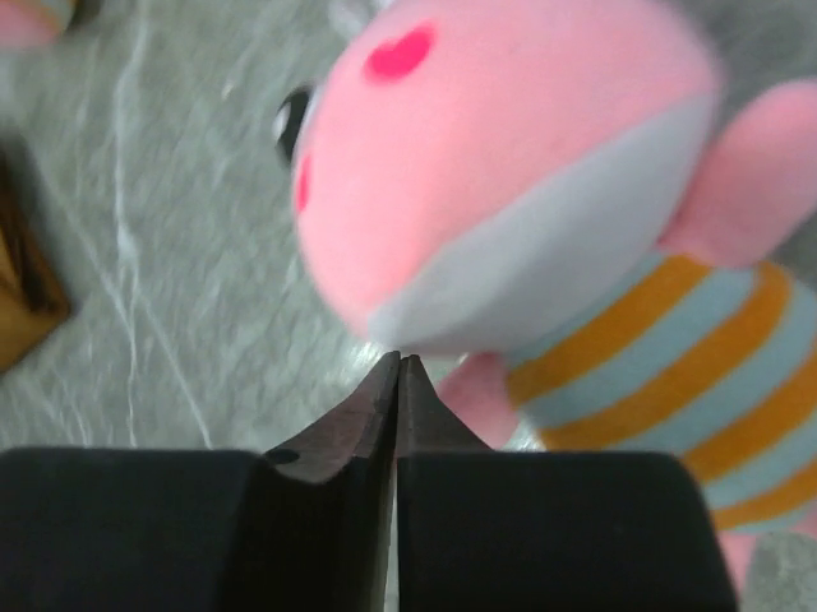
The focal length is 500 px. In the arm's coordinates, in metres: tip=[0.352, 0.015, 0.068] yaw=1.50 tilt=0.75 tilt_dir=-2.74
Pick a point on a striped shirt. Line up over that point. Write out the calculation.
Striped shirt: at (691, 364)
Going straight down, the gripper lands at: (463, 321)
Offset right in the image ≈ 0.075 m
Offset up in the image ≈ 0.011 m (measured in the arm's xy plane; from this camera angle, the point appears below the landing spot)
Image right, in the arm's axes = (cos(yaw), sin(yaw)) = (cos(1.50), sin(1.50)) = (0.071, 0.997)
Image up, in the arm's axes = (-sin(yaw), cos(yaw)) = (-0.997, 0.071)
Move = offset right × image right + offset up × image up = 0.075 × (0.071, 0.997) + 0.011 × (-0.997, 0.071) = (-0.006, 0.076) m
Goal = tip + move = (0.352, 0.015) + (-0.006, 0.076) = (0.346, 0.091) m
Length of the move = √((-0.006)² + 0.076²) = 0.076 m
Already lined up (within 0.02 m)? 0.076 ≥ 0.02, so no
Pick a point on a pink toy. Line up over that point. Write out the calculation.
Pink toy: at (524, 196)
Going straight down, the gripper lands at: (463, 321)
Offset right in the image ≈ 0.040 m
Offset up in the image ≈ 0.049 m
Image right, in the arm's axes = (cos(yaw), sin(yaw)) = (cos(1.50), sin(1.50)) = (0.071, 0.997)
Image up, in the arm's axes = (-sin(yaw), cos(yaw)) = (-0.997, 0.071)
Move = offset right × image right + offset up × image up = 0.040 × (0.071, 0.997) + 0.049 × (-0.997, 0.071) = (-0.046, 0.043) m
Goal = tip + move = (0.352, 0.015) + (-0.046, 0.043) = (0.306, 0.058) m
Length of the move = √((-0.046)² + 0.043²) = 0.063 m
Already lined up (within 0.02 m)? 0.063 ≥ 0.02, so no
